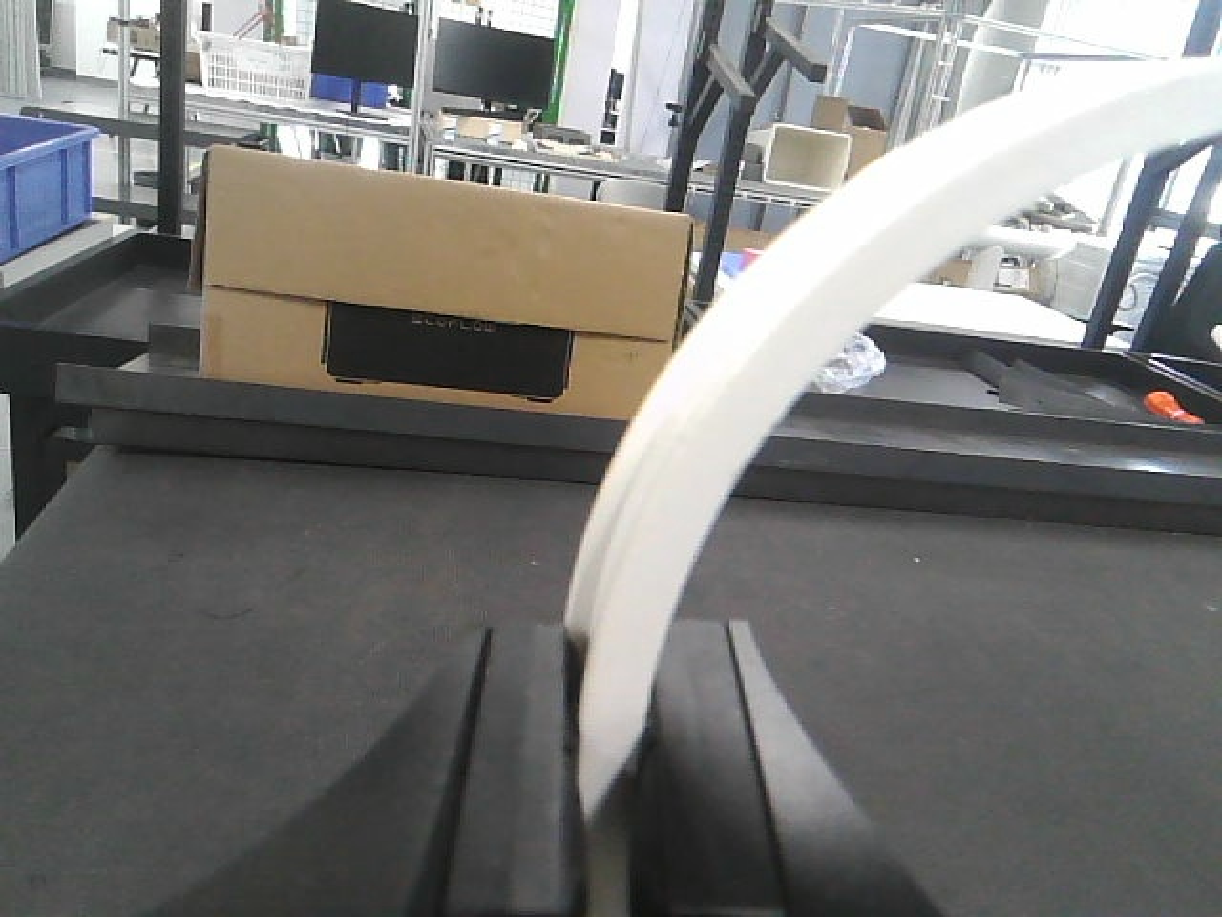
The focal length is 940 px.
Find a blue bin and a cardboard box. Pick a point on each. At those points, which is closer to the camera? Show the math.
Blue bin: at (39, 182), depth ~ 142.4 cm
Cardboard box: at (442, 289), depth ~ 90.0 cm
Compare the depths: 90.0 < 142.4
Closer: cardboard box
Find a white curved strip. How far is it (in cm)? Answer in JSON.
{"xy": [764, 325], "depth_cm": 8.5}
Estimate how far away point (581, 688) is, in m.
0.091
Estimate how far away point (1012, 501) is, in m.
1.068
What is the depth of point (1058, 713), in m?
0.738
